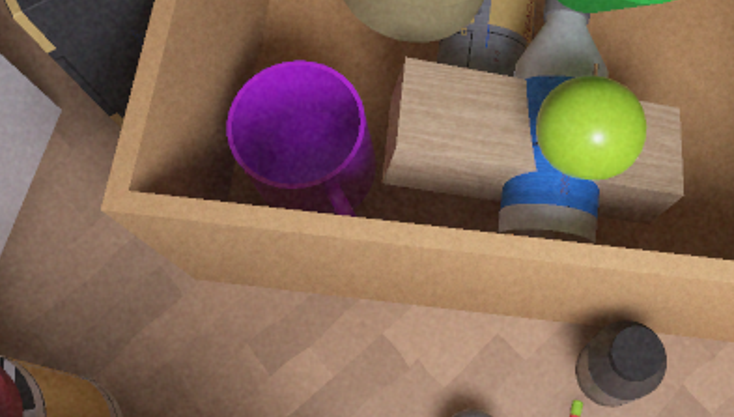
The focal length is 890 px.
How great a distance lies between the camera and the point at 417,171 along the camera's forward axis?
52.5 cm

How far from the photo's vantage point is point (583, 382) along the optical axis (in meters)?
0.562

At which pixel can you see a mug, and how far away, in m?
[303,139], 0.647 m

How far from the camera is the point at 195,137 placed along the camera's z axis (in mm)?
561

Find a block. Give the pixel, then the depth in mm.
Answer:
(494, 143), 510 mm

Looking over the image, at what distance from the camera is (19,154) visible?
24.93 inches

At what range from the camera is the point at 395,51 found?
26.16 inches

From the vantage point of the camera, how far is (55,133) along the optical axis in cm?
67.4
